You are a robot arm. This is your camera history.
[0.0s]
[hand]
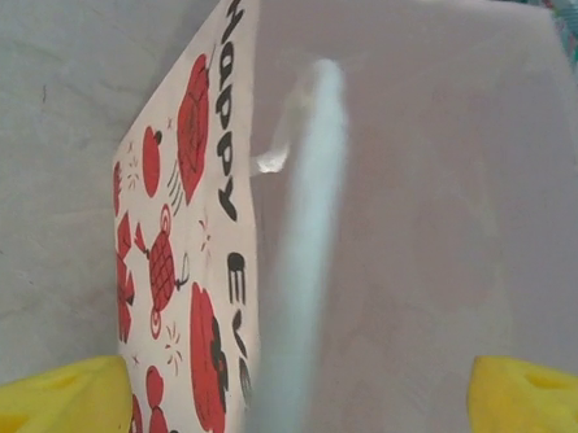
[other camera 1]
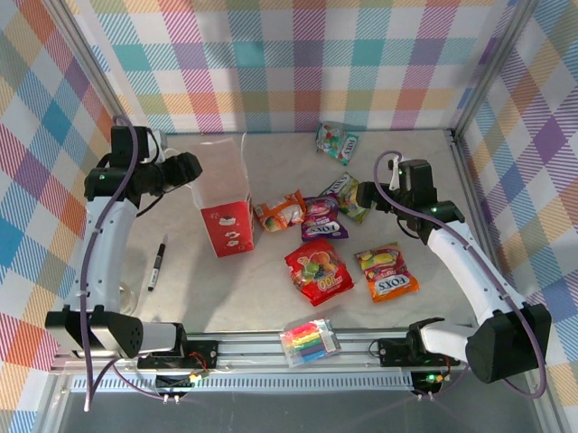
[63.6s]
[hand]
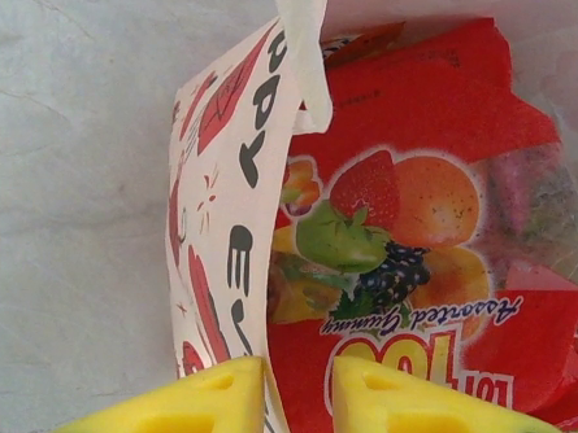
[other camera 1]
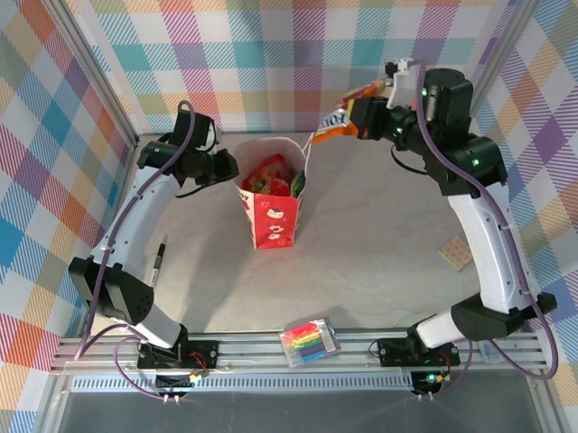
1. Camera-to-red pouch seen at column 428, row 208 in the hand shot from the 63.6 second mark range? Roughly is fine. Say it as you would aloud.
Eighteen centimetres
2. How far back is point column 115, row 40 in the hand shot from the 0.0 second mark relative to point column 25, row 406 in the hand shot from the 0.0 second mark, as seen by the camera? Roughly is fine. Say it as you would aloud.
Thirty centimetres
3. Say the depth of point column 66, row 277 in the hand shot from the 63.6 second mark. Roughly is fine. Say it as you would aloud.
Thirty-one centimetres
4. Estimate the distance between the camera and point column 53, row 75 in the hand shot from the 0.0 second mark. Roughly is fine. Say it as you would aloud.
Thirty-five centimetres
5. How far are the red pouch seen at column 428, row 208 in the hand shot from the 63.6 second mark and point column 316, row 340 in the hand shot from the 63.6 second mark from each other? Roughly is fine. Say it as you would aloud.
Six centimetres
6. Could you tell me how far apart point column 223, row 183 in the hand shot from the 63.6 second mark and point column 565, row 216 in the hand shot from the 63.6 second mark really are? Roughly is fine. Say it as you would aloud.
Twelve centimetres
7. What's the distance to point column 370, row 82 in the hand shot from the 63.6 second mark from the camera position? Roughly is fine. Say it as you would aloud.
Nineteen centimetres
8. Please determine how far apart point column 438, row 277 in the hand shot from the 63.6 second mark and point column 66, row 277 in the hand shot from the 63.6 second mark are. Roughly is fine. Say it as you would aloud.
Twenty-three centimetres
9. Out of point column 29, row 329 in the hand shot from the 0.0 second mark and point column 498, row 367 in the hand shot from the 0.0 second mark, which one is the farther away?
Point column 29, row 329 in the hand shot from the 0.0 second mark
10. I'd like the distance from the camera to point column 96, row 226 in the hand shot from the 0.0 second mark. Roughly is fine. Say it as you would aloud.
Thirty-five centimetres
